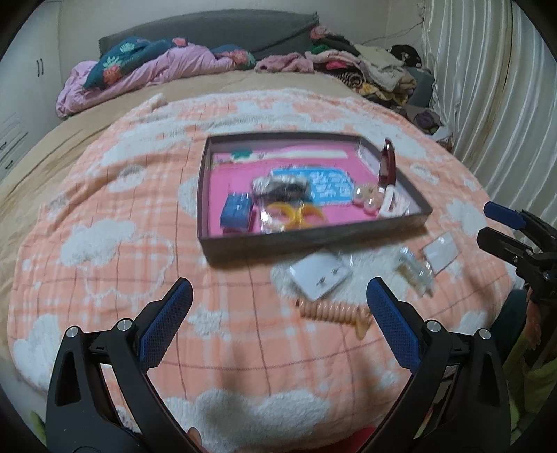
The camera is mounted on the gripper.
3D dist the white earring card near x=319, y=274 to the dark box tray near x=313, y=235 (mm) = 39
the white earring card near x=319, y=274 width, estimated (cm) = 4.4
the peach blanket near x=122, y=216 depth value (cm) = 24.5
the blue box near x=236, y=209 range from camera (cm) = 22.8
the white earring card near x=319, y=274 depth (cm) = 20.0
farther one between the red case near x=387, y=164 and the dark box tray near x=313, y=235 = red case
